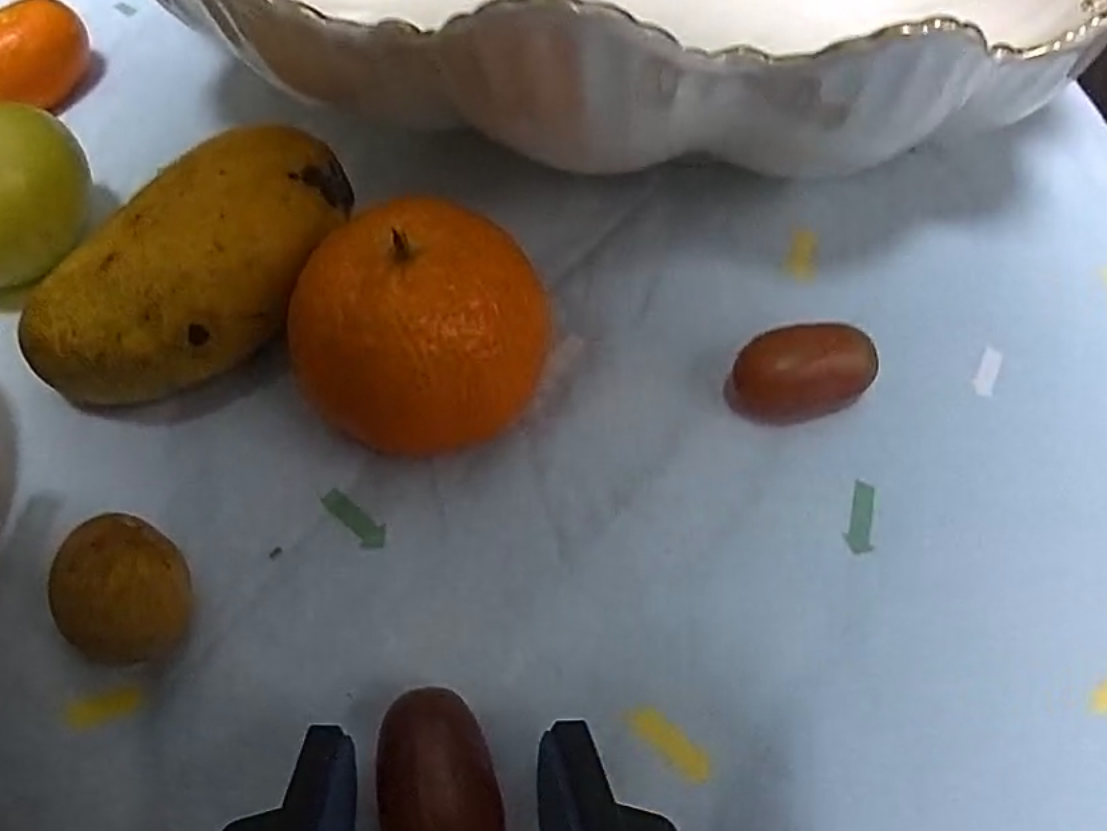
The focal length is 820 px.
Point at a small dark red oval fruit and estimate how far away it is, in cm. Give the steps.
Pixel: (439, 792)
Edge pixels: (376, 807), (500, 786)
Size in the image = sqrt((500 - 376)^2 + (807 - 786)^2) = 126 px
Actual size ≈ 1.8 cm
Distance from the camera = focal length * actual size / size in the image = 820 * 1.8 / 126 = 11.7 cm
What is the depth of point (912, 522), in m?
0.14
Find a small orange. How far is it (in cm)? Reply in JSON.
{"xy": [24, 52], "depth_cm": 19.7}
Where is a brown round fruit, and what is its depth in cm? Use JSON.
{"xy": [118, 583], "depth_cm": 12.8}
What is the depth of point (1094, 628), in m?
0.12
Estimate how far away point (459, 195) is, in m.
0.18
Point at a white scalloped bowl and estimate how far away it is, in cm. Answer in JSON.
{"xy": [699, 106], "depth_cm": 12.1}
